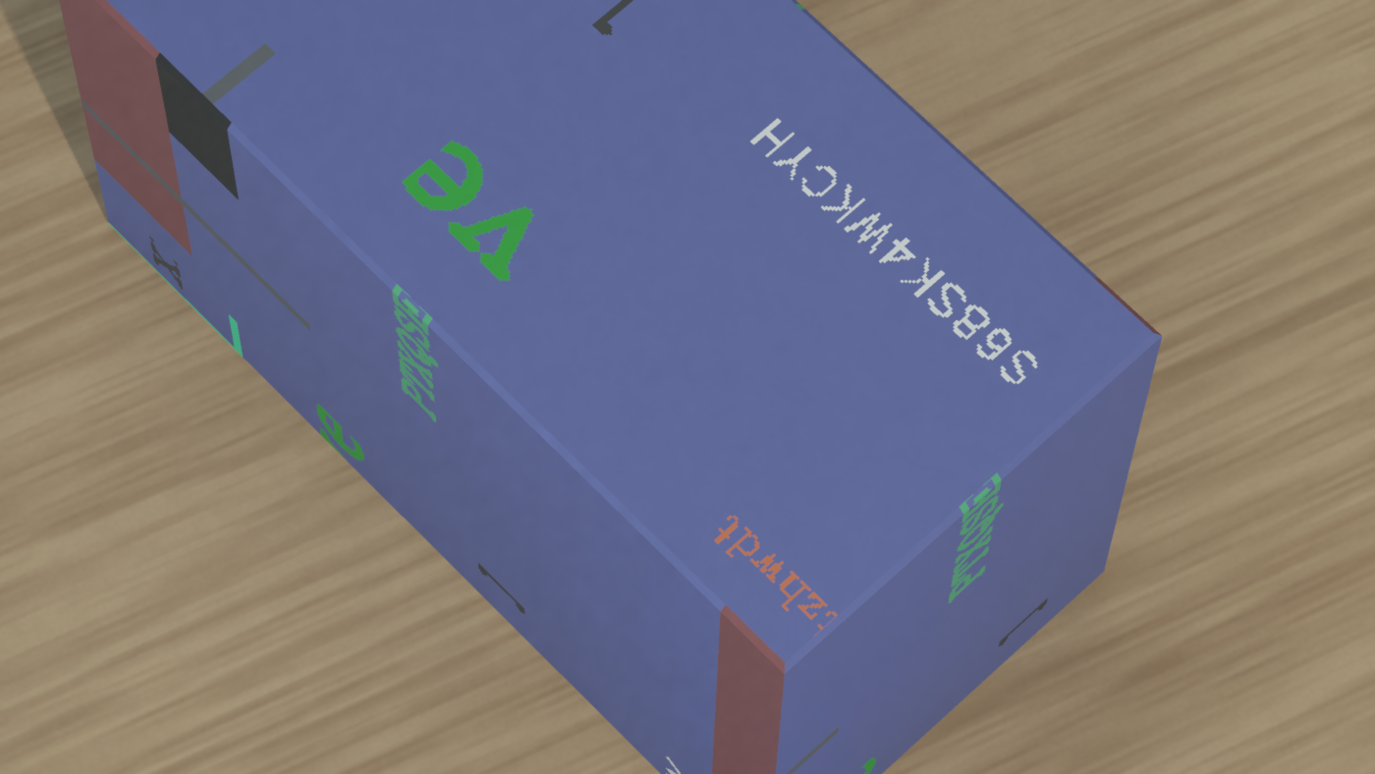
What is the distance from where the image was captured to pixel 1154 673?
61.8 cm

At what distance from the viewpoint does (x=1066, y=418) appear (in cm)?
55.1

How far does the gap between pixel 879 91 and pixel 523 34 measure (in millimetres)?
44

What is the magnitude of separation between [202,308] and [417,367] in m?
0.071

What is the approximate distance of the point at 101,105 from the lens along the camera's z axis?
603mm

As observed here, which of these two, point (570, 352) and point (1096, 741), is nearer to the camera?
point (570, 352)

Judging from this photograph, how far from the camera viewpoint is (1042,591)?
23.80 inches

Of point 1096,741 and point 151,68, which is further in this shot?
point 1096,741

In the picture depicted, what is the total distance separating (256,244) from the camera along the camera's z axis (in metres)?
0.590

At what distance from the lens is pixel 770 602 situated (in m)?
0.540

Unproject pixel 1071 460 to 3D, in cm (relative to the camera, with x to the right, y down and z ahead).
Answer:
(4.6, 0.9, 56.6)

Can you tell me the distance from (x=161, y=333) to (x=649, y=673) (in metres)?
0.096

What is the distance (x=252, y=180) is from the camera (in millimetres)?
572

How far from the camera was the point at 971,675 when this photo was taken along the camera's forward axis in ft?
1.997

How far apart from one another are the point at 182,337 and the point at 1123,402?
0.140 metres

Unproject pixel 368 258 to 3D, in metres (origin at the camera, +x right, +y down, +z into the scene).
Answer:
(-0.038, -0.015, 0.558)

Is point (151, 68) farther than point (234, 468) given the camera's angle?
No

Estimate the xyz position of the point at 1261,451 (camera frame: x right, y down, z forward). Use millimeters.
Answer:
(77, 9, 631)

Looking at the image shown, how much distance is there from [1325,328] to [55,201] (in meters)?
0.174

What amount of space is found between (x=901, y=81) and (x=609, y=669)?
0.105m

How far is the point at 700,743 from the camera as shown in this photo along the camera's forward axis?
585 mm
